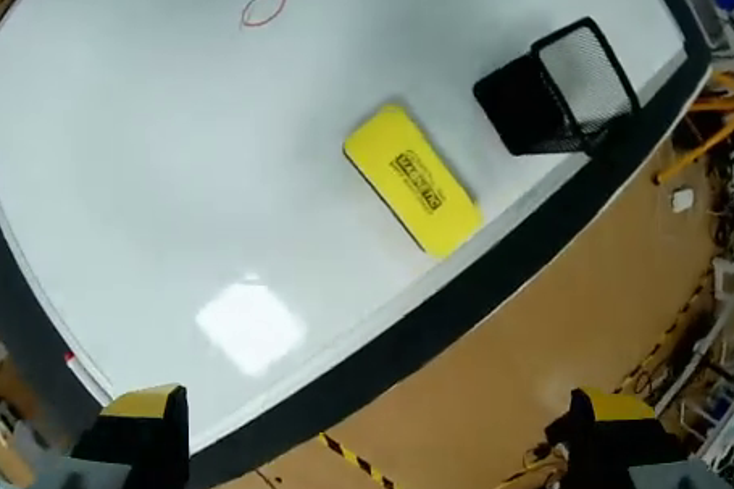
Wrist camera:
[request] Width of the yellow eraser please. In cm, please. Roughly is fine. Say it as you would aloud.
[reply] five centimetres
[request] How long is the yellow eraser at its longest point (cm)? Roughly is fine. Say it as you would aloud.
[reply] eleven centimetres
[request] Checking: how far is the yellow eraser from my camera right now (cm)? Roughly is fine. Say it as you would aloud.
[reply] twenty-three centimetres
